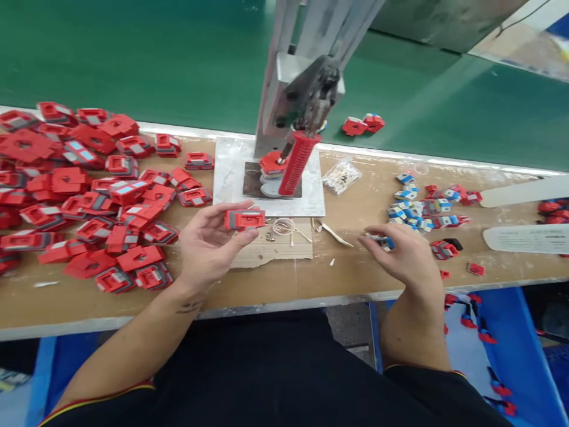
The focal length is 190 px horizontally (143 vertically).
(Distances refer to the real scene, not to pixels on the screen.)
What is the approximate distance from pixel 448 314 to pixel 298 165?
872 mm

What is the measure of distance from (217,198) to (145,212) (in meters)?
0.102

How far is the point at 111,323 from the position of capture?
0.827ft

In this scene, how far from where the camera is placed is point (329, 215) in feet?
1.227

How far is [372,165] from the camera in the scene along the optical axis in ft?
1.384

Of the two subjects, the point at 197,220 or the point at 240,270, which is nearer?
the point at 197,220

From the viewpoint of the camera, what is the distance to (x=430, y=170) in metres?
0.469

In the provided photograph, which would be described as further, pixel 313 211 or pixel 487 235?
pixel 487 235

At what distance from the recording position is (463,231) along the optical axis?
450mm

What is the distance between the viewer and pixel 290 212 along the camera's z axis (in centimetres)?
33.1

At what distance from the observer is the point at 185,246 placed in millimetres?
204

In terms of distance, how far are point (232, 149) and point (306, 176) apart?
150mm

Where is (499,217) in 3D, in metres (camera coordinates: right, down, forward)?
(0.570, 0.013, 0.495)

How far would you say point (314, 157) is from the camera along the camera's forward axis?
0.375 meters

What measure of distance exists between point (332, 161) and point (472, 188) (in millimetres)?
404

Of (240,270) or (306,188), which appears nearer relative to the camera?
(240,270)

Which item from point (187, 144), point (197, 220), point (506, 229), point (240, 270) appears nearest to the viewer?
point (197, 220)

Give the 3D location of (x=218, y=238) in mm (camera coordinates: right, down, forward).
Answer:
(-86, 43, 240)

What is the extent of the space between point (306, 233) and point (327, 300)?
15.8cm

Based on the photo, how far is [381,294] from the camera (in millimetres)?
362

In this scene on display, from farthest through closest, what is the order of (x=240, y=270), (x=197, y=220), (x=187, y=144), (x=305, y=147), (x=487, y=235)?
(x=487, y=235)
(x=187, y=144)
(x=240, y=270)
(x=197, y=220)
(x=305, y=147)

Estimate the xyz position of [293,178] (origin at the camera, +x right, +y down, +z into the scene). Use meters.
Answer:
(0.009, -0.047, 0.191)

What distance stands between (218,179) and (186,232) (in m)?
0.154
